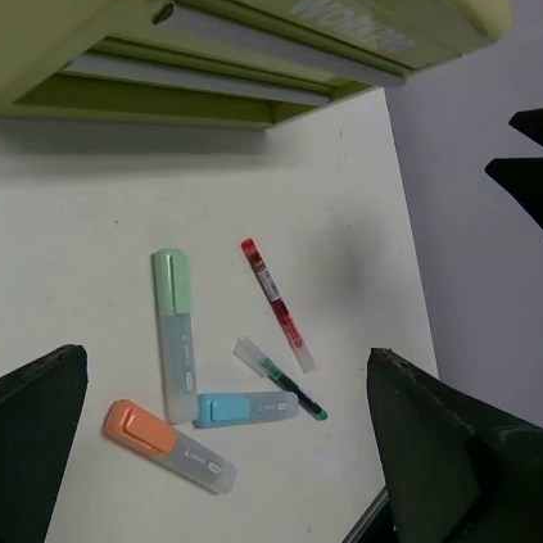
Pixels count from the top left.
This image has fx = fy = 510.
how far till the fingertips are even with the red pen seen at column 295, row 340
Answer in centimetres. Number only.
18.2

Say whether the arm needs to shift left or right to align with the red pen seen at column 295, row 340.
right

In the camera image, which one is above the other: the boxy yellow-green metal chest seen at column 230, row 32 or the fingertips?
The boxy yellow-green metal chest seen at column 230, row 32.

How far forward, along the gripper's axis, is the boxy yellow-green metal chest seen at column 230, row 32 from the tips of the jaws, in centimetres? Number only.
14.2

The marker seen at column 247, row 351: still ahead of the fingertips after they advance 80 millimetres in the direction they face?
Yes.

